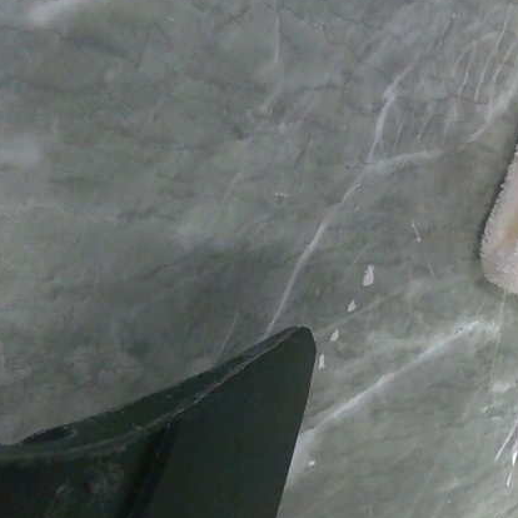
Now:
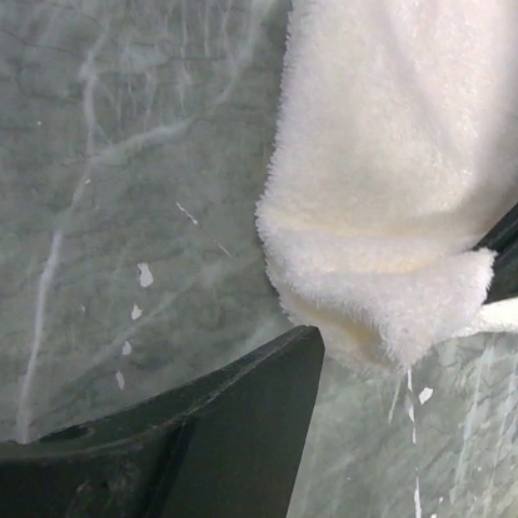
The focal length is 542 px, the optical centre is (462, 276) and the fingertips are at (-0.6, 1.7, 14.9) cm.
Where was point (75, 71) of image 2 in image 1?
[382, 91]
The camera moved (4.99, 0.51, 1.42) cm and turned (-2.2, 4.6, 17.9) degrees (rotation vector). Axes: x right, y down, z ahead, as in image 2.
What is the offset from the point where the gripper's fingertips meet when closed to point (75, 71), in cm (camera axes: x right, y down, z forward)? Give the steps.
In image 1: (382, 91)
Lens distortion: small
Corrected for the turn = (382, 91) rotated by (2.2, -4.6, -17.9) degrees = (278, 106)
Parallax in x = 278 − 75 = 203 px
Pixels from centre = 278 − 462 = -184 px
Depth = (focal length × move right − pixels from centre × move ahead) ÷ parallax = (542 × 4.99 − (-184) × 1.42) ÷ 203 = (2704.58 − (-261.28)) ÷ 203 = 2965.86 ÷ 203 = 14.6 cm
Right of the camera ≈ -10.6 cm
Down from the camera ≈ -5.6 cm
Offset = (right, down, depth) − fingertips = (-10.6, -5.6, 14.6) − (-0.6, 1.7, 14.9) = (-10.0, -7.3, -0.3) cm
Between the fingers? no
